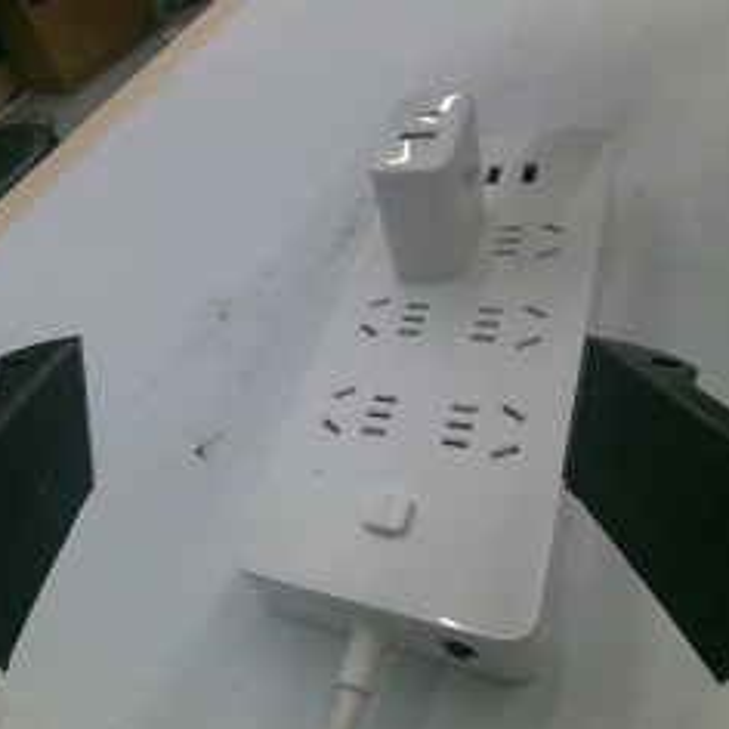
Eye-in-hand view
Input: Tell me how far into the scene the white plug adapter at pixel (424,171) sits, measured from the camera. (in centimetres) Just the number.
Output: 21.1
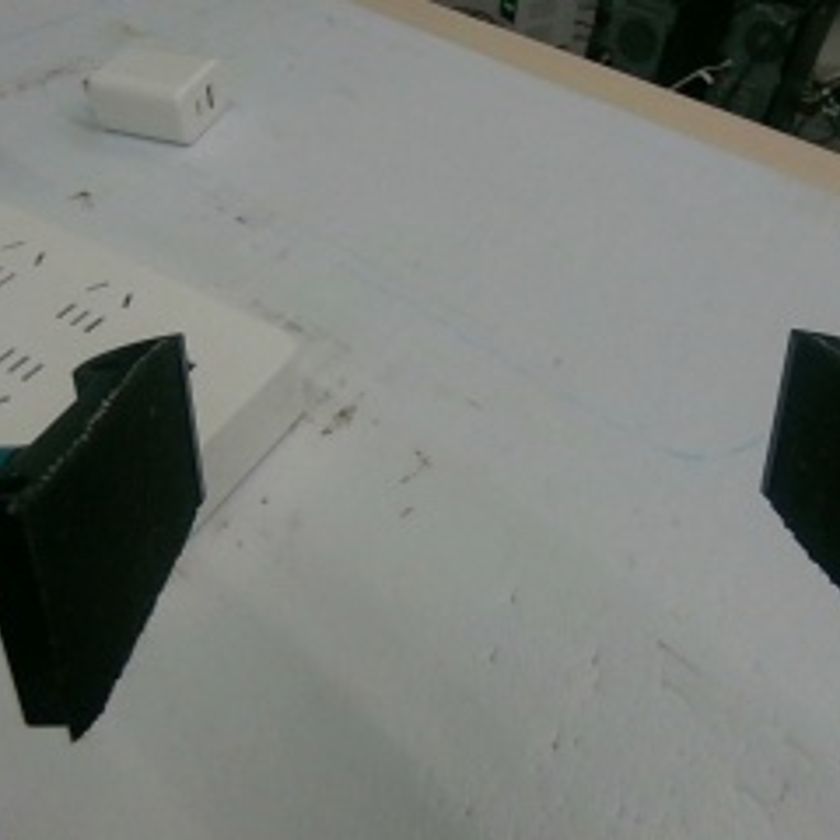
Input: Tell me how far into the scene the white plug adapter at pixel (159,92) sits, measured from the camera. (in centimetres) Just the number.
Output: 35.8
